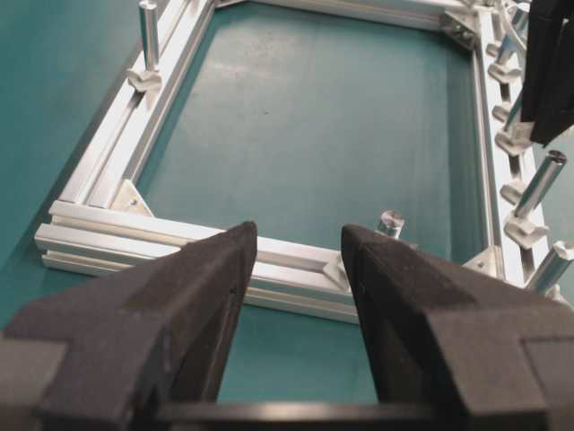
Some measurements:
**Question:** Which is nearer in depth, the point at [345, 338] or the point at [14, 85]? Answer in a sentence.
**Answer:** It's the point at [345, 338].

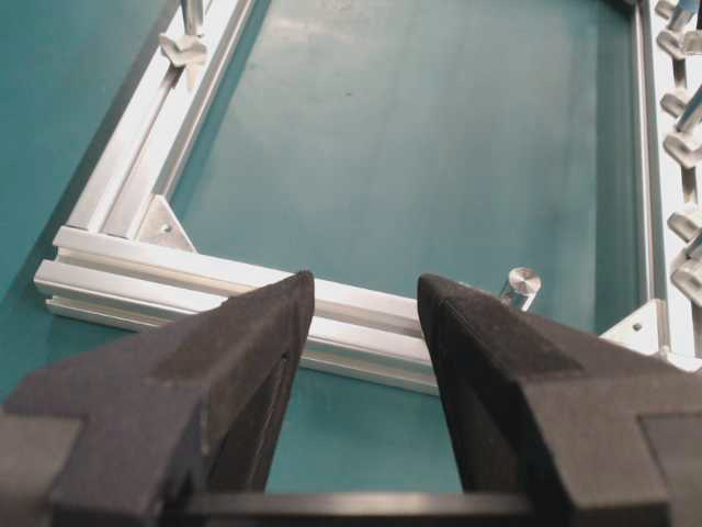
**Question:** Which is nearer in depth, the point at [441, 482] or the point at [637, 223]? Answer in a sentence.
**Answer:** It's the point at [441, 482].

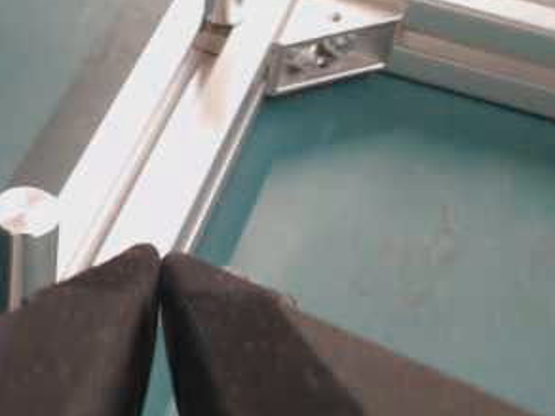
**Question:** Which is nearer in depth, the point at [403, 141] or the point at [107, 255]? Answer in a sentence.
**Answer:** It's the point at [107, 255].

